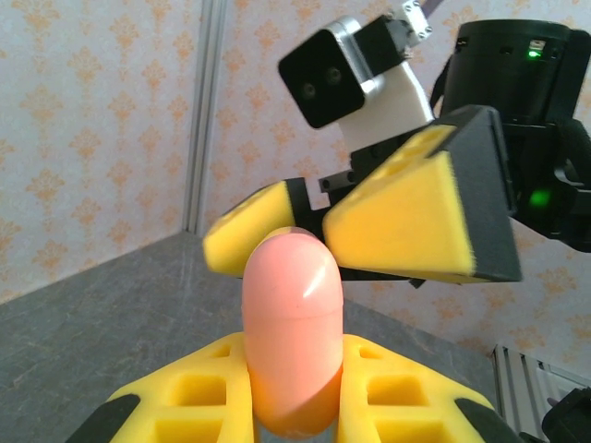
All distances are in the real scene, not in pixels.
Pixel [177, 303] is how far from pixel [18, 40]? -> 43.9 cm.
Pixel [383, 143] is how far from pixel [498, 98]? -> 8.4 cm.
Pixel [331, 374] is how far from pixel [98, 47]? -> 66.9 cm.
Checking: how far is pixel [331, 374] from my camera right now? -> 7.0 cm.
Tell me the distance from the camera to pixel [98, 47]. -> 57.3 cm.
